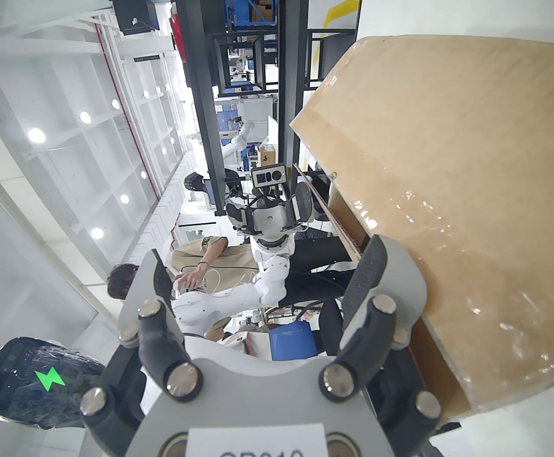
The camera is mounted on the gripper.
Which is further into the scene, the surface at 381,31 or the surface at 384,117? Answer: Of the surface at 381,31 and the surface at 384,117, the one farther from the camera is the surface at 381,31.
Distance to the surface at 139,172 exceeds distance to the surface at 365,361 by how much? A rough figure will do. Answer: The distance from the camera to the surface at 139,172 minus the distance to the surface at 365,361 comes out to 186 inches.
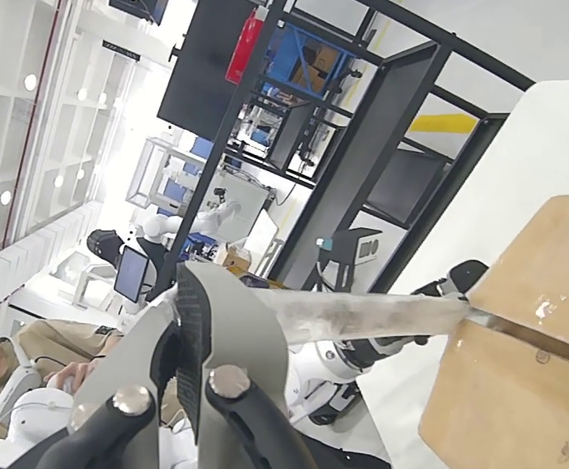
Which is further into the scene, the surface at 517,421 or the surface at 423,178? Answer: Of the surface at 517,421 and the surface at 423,178, the one farther from the camera is the surface at 423,178.
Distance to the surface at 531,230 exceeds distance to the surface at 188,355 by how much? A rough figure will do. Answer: The distance from the camera to the surface at 531,230 minus the distance to the surface at 188,355 comes out to 10 inches.
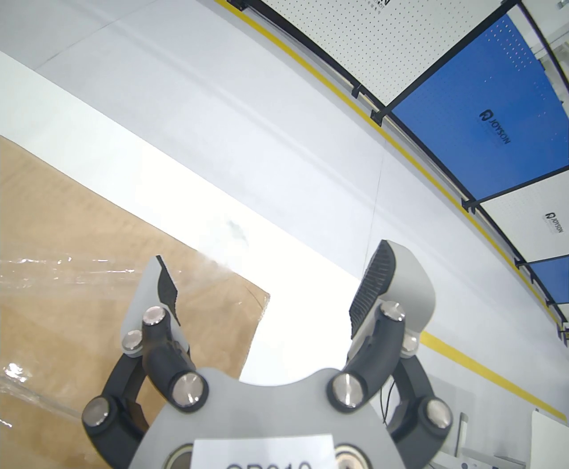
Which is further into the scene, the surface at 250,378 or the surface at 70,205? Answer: Of the surface at 250,378 and the surface at 70,205, the one farther from the camera is the surface at 250,378.
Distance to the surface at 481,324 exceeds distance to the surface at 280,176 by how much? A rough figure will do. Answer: The distance from the camera to the surface at 481,324 minus the distance to the surface at 280,176 comes out to 23 inches.
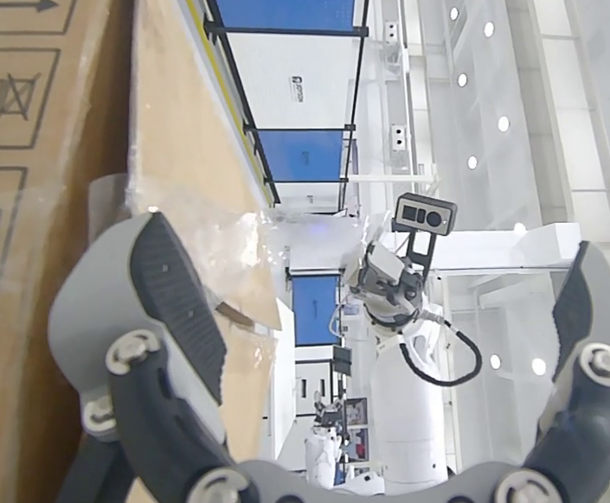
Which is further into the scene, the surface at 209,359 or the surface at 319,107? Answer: Of the surface at 209,359 and the surface at 319,107, the one farther from the camera is the surface at 319,107.
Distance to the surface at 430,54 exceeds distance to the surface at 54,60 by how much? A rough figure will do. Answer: The distance from the camera to the surface at 430,54 minus the distance to the surface at 54,60 comes out to 258 inches.
